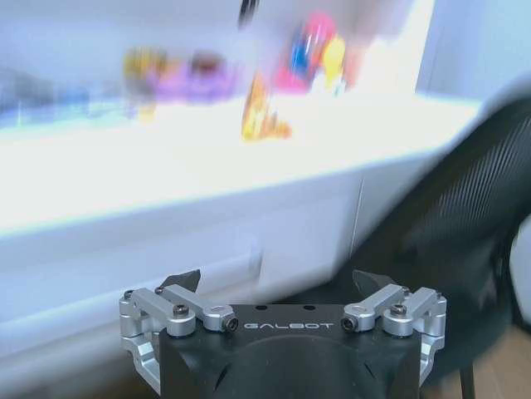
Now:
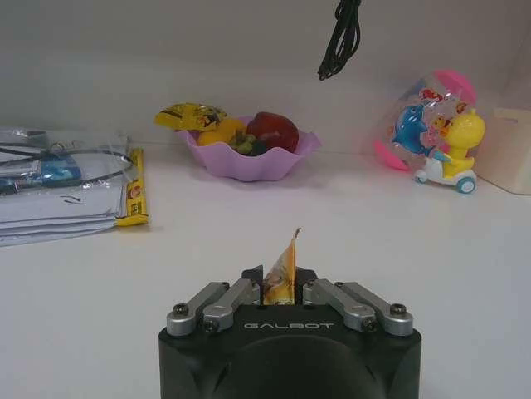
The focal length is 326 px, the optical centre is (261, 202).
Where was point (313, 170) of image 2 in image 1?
[240, 95]
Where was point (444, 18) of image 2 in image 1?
out of view
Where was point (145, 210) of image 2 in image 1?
[148, 112]
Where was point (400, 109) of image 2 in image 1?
[290, 47]
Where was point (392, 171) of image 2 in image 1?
[293, 91]
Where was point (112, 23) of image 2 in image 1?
out of view
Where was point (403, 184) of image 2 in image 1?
[302, 95]
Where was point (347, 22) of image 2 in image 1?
out of view
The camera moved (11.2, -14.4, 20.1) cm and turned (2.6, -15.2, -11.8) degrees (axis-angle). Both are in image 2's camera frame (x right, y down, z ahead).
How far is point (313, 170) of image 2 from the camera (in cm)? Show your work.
Match in image 1: (240, 95)
Lens distortion: small
Corrected for the turn = (240, 95) rotated by (-2.6, 15.2, 11.8) degrees = (348, 115)
Disparity in y = 115 - 170 = -55 px
Pixels from centre = 115 - 202 = -87 px
Depth = (focal length × move down - pixels from centre × move ahead) / disparity = (326 × (-14.4) - (-87) × 20.1) / (-55) = (-4694.4 - (-1748.7)) / (-55) = -2945.7 / (-55) = 53.6 cm
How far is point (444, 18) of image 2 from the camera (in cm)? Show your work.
Match in image 1: out of view, so can't triangulate
Depth by eye ≈ 56.4 cm
